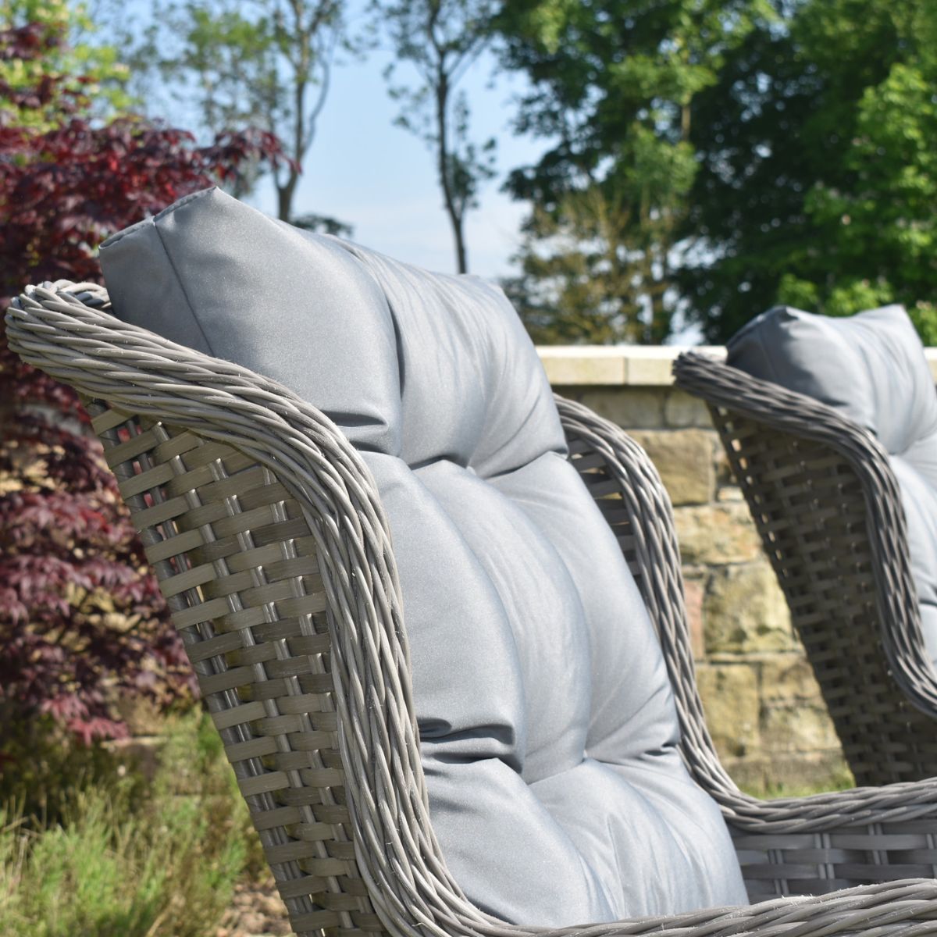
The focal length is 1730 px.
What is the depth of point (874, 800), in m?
1.286
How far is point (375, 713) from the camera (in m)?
1.110
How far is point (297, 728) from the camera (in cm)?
112.7
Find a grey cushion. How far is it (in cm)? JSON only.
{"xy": [467, 561], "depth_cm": 118.3}
